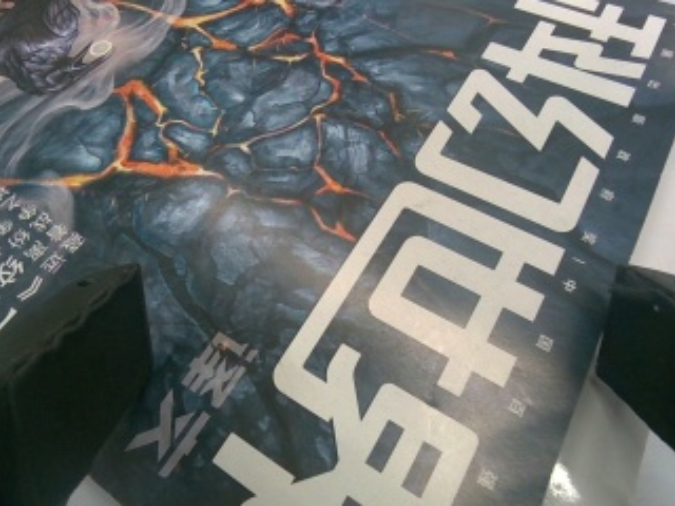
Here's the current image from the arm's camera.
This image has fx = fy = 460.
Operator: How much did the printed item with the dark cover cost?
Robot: The photo doesn't show what it cost, so I can't tell.
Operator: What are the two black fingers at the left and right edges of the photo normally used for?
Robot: Gripping objects
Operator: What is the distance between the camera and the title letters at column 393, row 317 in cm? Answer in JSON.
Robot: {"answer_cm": 8.8}
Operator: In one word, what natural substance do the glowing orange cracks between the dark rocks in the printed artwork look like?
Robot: Lava
